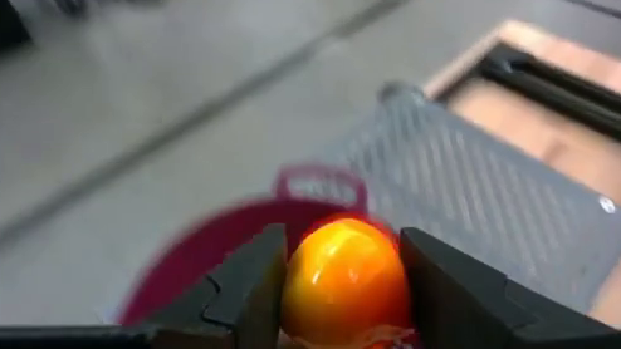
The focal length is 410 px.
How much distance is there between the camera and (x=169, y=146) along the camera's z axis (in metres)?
1.739

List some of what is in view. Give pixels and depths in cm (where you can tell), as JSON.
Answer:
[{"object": "bowl", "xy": [215, 255]}, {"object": "small orange fruit", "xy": [340, 284], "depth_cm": 8.1}]

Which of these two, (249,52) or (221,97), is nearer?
(221,97)

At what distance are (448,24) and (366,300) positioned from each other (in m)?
2.433

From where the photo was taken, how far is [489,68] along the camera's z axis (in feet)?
1.965

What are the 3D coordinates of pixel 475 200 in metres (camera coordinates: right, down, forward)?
(0.122, 0.019, 0.302)

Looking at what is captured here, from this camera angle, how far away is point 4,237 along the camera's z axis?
1478mm

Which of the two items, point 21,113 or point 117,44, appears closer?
point 21,113

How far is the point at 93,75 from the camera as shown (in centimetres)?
208.6

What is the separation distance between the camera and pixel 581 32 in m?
2.160

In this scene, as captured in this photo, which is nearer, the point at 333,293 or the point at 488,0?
the point at 333,293

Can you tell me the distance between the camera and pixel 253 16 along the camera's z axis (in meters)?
2.368

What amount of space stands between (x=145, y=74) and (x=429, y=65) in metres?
1.434

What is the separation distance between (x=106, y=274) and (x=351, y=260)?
1.494 metres

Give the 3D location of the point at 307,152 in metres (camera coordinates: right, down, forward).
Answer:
(-0.013, -0.091, 1.680)

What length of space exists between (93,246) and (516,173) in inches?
58.27

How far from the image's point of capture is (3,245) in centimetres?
145.8

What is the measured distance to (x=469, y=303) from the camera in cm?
7.0
